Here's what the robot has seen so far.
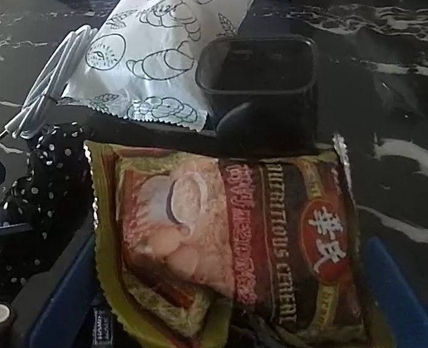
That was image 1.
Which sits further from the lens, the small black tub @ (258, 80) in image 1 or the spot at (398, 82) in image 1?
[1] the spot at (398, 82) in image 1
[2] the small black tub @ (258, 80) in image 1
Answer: [1] the spot at (398, 82) in image 1
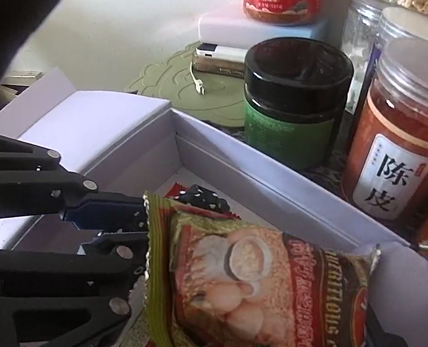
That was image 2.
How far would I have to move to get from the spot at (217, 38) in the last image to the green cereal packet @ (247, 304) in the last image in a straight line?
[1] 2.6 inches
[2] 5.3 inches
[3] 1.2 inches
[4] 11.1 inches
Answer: [4] 11.1 inches
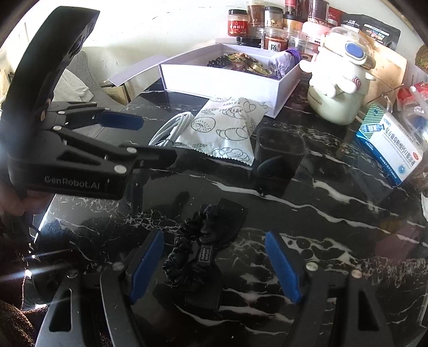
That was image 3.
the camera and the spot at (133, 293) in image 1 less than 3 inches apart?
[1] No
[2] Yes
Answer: [1] No
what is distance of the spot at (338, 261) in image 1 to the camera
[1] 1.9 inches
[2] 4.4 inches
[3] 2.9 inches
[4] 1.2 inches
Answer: [2] 4.4 inches
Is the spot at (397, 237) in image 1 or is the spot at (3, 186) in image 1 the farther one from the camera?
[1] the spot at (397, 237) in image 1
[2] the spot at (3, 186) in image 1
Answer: [2] the spot at (3, 186) in image 1
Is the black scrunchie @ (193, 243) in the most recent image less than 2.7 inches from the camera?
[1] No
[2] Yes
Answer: [1] No
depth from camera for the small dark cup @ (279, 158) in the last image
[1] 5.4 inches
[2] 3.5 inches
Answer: [1] 5.4 inches
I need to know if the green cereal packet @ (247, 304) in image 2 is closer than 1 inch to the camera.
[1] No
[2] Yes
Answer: [1] No
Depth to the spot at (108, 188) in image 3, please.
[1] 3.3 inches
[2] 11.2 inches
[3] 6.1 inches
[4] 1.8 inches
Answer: [1] 3.3 inches
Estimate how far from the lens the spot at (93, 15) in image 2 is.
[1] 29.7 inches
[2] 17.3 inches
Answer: [2] 17.3 inches
